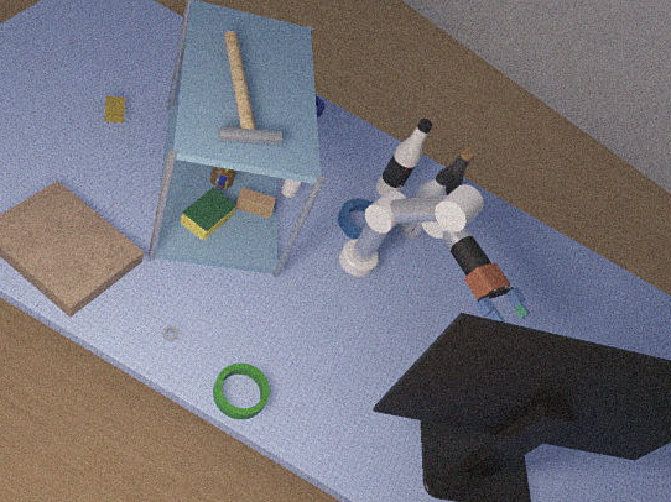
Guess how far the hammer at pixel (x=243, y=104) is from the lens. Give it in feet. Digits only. 3.8
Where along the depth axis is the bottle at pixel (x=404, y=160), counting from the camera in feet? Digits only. 5.1
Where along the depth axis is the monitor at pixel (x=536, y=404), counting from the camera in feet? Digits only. 3.6
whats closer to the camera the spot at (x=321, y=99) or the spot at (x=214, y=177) spot at (x=214, y=177)
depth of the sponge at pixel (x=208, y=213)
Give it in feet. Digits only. 4.5
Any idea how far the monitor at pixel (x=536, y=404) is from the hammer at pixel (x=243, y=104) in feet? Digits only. 2.3
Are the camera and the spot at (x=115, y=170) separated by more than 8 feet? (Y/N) N.
